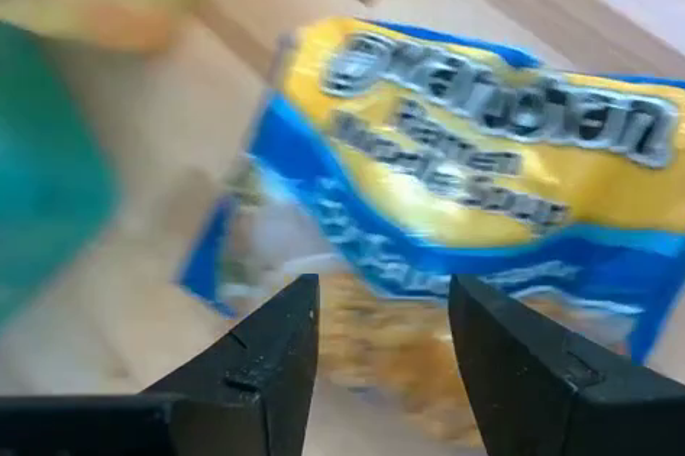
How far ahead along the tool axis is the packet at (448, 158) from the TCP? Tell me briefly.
2.0 cm.

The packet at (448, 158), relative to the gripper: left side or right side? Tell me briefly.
Right.

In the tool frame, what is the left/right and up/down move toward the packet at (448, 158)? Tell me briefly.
Shift 1.4 cm right and 2.9 cm up.

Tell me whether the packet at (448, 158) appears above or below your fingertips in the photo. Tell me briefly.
The packet at (448, 158) appears above the fingertips in the photo.

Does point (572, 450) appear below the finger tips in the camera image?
Yes.

